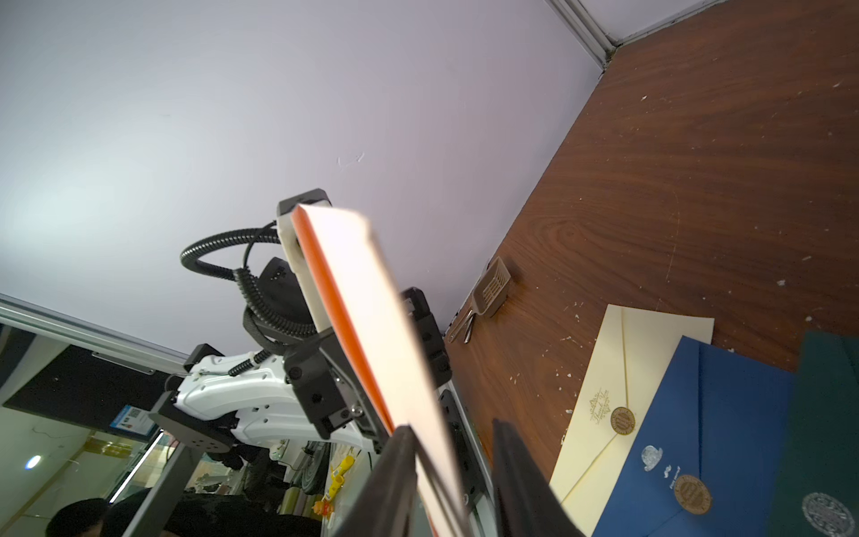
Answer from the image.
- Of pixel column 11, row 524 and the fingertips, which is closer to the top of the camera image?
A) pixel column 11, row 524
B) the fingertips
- B
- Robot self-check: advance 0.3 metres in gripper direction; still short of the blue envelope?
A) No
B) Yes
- A
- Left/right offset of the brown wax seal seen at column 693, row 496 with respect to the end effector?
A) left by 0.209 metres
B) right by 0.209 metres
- B
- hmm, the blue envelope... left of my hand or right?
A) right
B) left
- A
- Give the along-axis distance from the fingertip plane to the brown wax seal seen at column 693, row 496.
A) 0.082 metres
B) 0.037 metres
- A
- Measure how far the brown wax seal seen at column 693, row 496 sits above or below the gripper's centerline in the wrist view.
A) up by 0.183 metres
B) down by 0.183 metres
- B
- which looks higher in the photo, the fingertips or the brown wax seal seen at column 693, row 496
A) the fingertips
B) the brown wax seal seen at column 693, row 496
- A
